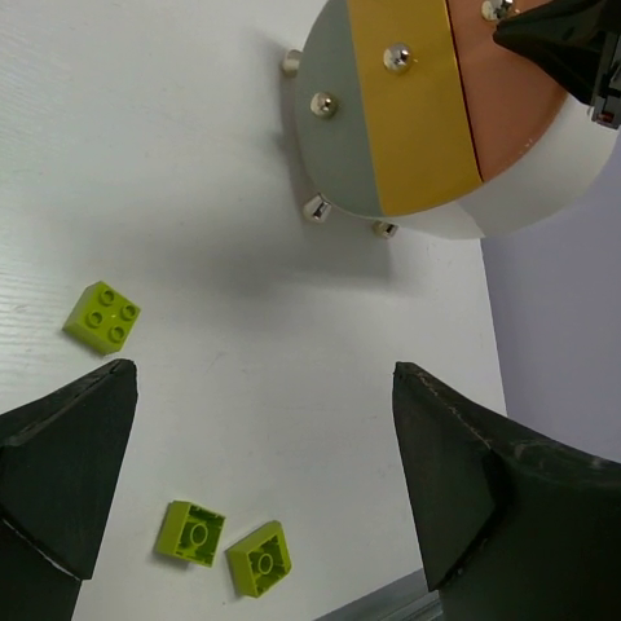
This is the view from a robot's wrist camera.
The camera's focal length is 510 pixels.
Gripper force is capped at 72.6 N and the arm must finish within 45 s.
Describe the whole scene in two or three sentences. A white tabletop holds three lime green toy bricks, one with its studs showing and two with their hollow undersides showing. At the top right is a rounded object with grey-green, yellow, orange-brown and white parts and shiny metal knobs. Dark gripper fingers reach in from the lower left and lower right, and another dark pointed part shows at the top right.
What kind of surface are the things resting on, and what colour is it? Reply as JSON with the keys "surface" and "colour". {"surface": "tabletop", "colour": "white"}
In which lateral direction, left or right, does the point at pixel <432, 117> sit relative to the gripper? right
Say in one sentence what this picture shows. Three lime green toy bricks lie on a white tabletop near a rounded object with coloured panels and shiny metal knobs, with dark gripper fingers at the edges of the view.
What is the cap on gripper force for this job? 72.6 N
